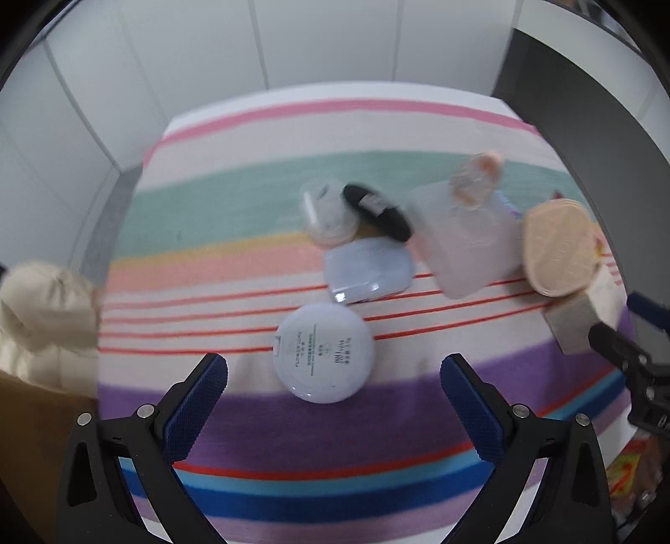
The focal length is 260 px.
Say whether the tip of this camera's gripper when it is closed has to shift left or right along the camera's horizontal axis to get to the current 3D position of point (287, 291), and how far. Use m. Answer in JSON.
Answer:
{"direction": "left", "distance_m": 0.029}

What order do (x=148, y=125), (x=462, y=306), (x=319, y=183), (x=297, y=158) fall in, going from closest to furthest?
1. (x=462, y=306)
2. (x=319, y=183)
3. (x=297, y=158)
4. (x=148, y=125)

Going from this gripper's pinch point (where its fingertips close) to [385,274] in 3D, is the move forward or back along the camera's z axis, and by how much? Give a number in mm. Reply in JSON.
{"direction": "forward", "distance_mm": 27}

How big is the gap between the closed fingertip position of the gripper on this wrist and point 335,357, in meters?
0.007

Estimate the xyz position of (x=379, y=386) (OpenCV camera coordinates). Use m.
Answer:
(0.028, 0.061, 0.142)

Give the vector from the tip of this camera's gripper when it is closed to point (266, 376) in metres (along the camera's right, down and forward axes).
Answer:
(-0.040, 0.022, 0.015)

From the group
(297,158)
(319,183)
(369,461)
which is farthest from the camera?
(297,158)

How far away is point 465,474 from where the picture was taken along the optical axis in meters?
0.115

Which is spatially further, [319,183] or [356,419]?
[319,183]

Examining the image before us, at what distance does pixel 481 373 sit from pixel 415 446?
2.49 inches

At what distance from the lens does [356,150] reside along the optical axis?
21.8 cm

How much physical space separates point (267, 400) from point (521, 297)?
0.637ft

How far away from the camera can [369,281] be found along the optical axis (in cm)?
15.7

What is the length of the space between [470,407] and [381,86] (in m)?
0.379

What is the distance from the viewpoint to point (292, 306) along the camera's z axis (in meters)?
0.162

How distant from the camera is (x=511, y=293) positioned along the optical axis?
0.161 meters

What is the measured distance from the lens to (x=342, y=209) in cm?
17.7

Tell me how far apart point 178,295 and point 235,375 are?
0.247 feet

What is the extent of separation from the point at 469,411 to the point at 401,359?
2.77 inches

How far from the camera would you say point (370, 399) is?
0.140 m

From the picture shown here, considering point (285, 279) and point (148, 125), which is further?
point (148, 125)

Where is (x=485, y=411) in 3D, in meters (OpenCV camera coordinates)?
(0.051, 0.043, 0.067)

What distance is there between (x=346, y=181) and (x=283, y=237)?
0.072 m

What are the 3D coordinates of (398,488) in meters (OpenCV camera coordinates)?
(0.040, 0.124, 0.116)

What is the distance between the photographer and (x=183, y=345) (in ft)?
0.499

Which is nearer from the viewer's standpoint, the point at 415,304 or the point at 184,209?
the point at 415,304

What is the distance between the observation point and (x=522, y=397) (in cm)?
13.1
